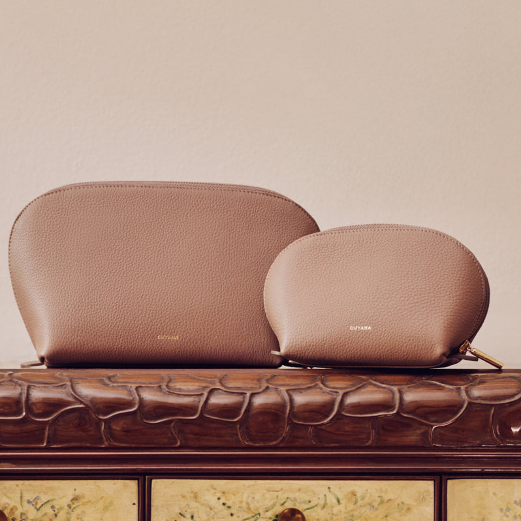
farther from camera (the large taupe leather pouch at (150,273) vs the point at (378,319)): The large taupe leather pouch at (150,273).
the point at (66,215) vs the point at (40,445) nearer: The point at (40,445).
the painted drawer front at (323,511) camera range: 54.2 centimeters.
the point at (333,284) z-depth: 59.0 centimeters.
